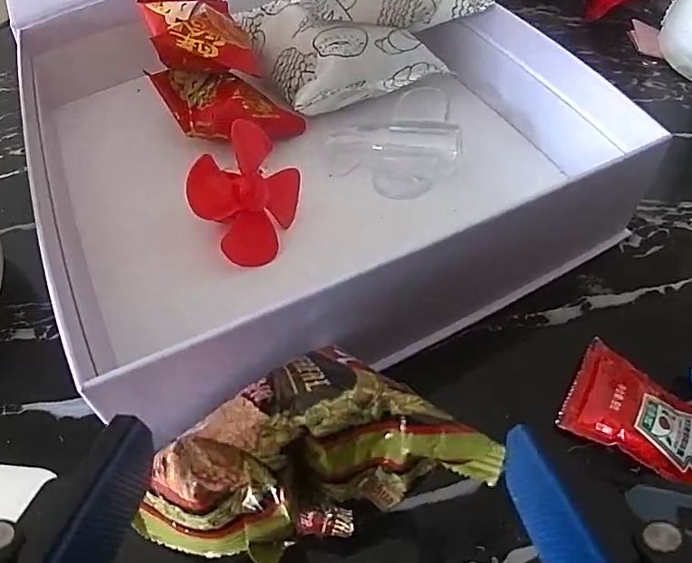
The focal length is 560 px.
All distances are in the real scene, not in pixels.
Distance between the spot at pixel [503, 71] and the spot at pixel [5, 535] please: 27.5 cm
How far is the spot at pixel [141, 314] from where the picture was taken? 19.9 cm
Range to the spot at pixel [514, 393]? 18.8 cm
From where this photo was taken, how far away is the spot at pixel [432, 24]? 26.3 cm
